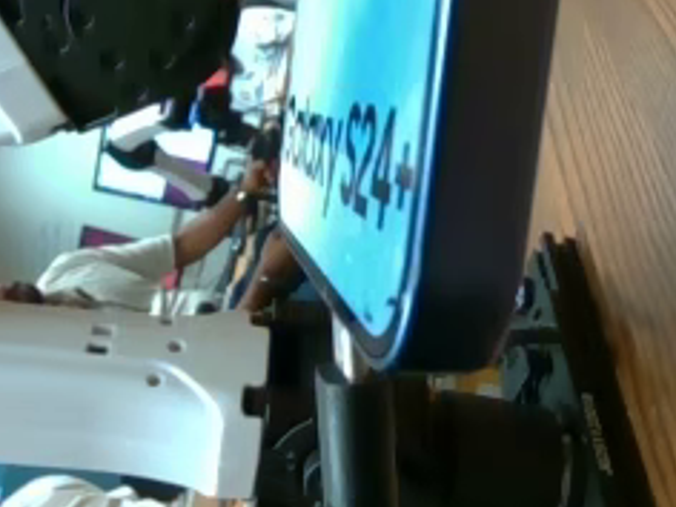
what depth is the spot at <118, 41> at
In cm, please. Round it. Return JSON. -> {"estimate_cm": 26}
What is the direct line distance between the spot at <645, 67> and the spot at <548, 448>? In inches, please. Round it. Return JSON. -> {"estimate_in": 8}
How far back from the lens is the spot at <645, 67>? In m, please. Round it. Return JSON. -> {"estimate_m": 0.48}
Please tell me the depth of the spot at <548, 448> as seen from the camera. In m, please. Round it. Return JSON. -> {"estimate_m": 0.40}
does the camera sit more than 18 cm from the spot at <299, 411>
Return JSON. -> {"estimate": true}
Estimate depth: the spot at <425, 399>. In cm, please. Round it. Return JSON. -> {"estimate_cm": 40}
